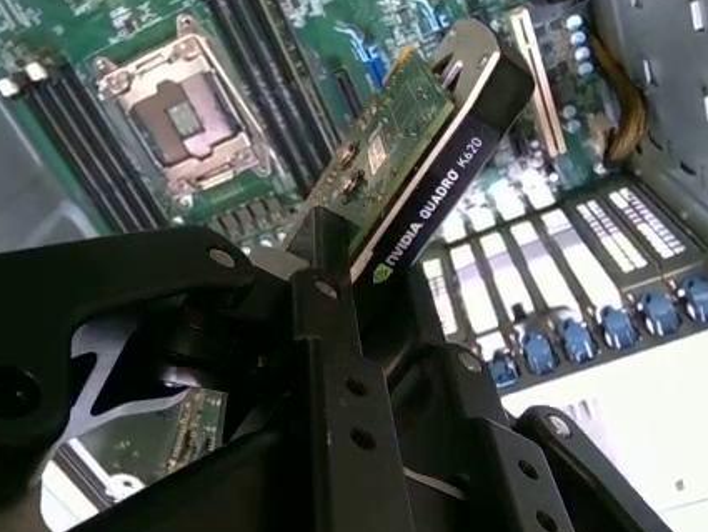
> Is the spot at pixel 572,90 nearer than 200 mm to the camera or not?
no
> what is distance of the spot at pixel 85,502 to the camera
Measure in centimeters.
about 33.9 cm
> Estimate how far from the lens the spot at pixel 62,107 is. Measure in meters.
about 0.385 m
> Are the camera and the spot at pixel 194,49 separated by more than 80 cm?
no
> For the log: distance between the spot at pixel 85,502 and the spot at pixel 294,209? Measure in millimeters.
about 209 mm
